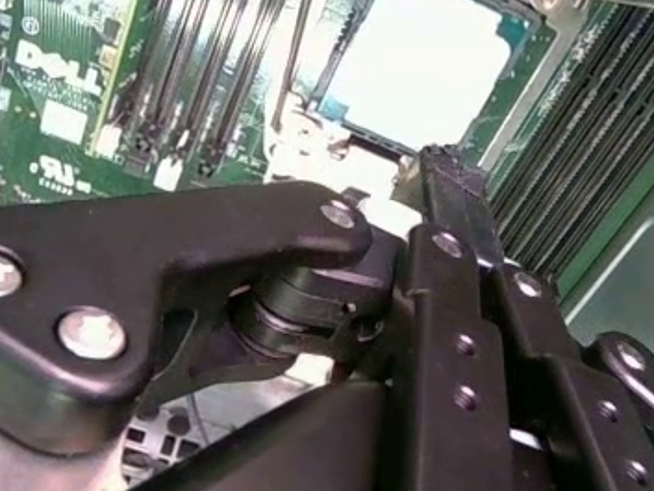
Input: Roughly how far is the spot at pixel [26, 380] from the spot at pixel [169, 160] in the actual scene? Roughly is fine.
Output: approx. 169 millimeters
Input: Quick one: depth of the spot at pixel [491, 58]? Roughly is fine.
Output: approx. 211 millimeters
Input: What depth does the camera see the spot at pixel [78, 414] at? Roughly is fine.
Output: approx. 69 millimeters
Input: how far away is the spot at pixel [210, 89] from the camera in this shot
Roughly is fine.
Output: approx. 229 millimeters
